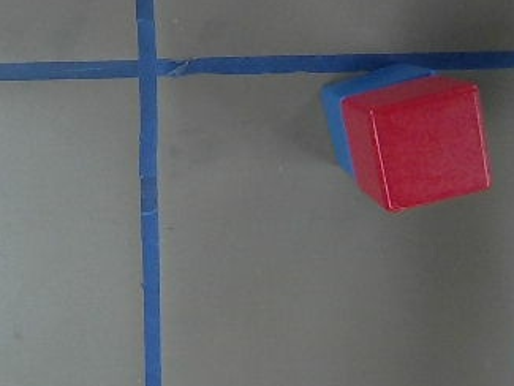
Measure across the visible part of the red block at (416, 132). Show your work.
Actual span: about 6.0 cm
Edges: (406, 81), (430, 202)
Apparent span = sqrt((430 - 406)^2 + (202 - 81)^2) = 123 px
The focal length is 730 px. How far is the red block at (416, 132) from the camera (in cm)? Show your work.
Depth = focal length * actual span / apparent span = 730 * 6.0 / 123 = 35.6 cm
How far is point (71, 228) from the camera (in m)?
0.438
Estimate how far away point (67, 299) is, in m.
0.449
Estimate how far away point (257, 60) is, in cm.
41.5
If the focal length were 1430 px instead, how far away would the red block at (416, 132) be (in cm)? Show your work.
Depth = focal length * actual span / apparent span = 1430 * 6.0 / 123 = 69.8 cm
